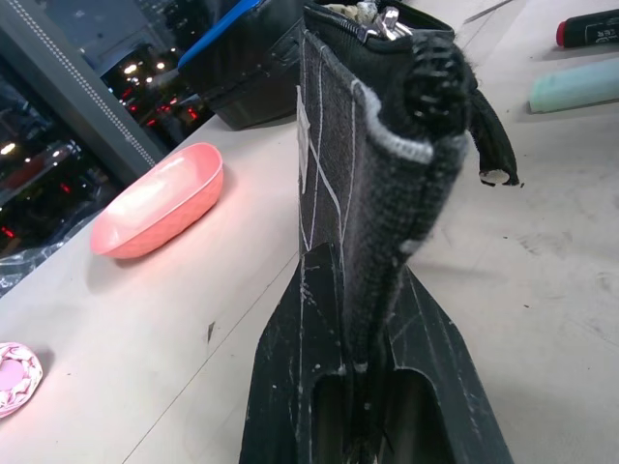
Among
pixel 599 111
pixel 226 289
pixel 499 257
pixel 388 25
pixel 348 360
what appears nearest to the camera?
pixel 348 360

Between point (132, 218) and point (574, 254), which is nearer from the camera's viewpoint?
point (574, 254)

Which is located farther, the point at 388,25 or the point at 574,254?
the point at 574,254

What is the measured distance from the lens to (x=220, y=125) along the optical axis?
0.58m

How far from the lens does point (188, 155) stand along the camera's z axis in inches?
17.27

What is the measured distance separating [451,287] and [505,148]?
80 mm

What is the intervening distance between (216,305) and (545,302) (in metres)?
0.19

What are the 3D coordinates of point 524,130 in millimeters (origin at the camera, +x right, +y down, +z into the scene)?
(128, -62, 224)

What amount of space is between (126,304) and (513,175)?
30.8 cm

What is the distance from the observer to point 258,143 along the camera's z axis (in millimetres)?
446

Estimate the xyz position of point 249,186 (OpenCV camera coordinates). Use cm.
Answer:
(-5.8, -4.7, 36.9)

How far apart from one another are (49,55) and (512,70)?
0.69m

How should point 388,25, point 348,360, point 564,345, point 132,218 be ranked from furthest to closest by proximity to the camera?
point 132,218
point 564,345
point 388,25
point 348,360

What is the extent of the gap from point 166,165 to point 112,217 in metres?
0.09

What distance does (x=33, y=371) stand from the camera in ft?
0.86

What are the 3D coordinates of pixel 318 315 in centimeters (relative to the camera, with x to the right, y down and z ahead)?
(0.2, 1.4, 6.6)

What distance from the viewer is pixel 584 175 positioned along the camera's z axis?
18.0cm

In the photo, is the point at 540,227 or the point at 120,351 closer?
the point at 540,227

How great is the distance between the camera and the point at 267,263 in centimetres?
25.9

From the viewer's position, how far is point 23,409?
27.4 cm

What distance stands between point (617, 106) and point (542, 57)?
0.305 feet

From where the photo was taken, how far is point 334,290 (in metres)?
0.07

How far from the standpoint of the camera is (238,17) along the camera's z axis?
1.215 feet
